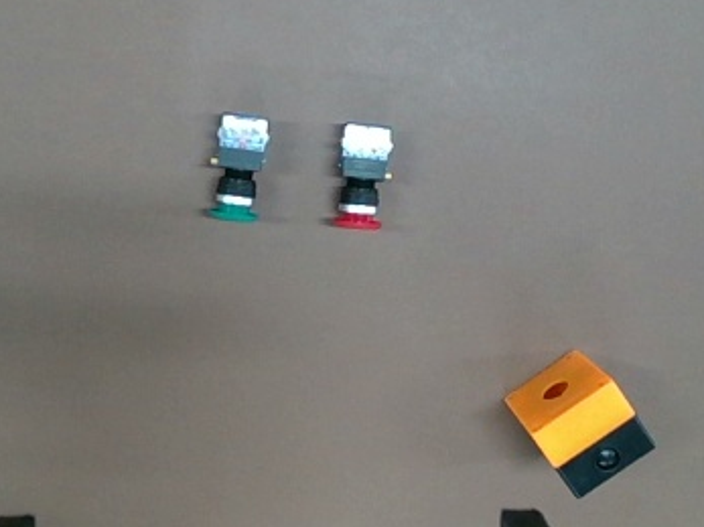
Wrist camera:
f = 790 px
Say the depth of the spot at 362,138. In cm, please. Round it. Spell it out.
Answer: Fifty-seven centimetres.
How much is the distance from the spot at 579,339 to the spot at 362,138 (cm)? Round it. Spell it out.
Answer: Twenty-five centimetres.
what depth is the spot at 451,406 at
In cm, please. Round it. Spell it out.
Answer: Sixty-five centimetres.
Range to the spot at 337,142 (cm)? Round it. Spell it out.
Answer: Sixty centimetres.
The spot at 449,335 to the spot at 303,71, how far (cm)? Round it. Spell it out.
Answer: Twenty-four centimetres.
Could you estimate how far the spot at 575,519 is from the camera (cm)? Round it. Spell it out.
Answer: Sixty-eight centimetres.
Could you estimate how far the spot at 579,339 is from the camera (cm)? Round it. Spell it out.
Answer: Sixty-five centimetres.
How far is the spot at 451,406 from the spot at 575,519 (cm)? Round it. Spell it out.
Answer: Fifteen centimetres.
